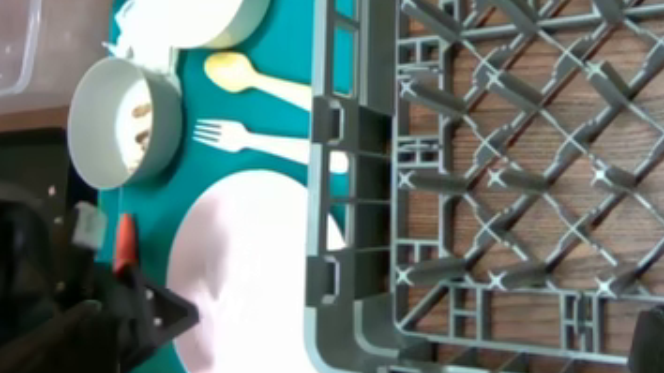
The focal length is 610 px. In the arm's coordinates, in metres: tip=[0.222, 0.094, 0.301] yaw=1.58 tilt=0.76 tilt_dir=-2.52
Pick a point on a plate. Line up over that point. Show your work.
Plate: at (235, 272)
Spot straight below the gripper: (622, 250)
Offset right in the image ~ -0.299 m
Offset up in the image ~ -0.028 m
Image right, in the arm's axes = (cos(yaw), sin(yaw)) = (cos(1.58), sin(1.58)) = (-0.009, 1.000)
Image up, in the arm's axes = (-sin(yaw), cos(yaw)) = (-1.000, -0.009)
Move = offset right * image right + offset up * image up = -0.299 * (-0.009, 1.000) + (-0.028) * (-1.000, -0.009) = (0.031, -0.299) m
New position = tip + move = (0.222, 0.094) + (0.031, -0.299) = (0.253, -0.205) m
Length of the move = sqrt(0.031**2 + (-0.299)**2) = 0.301 m
Lined up already (within 0.02 m)? 0.301 >= 0.02, so no
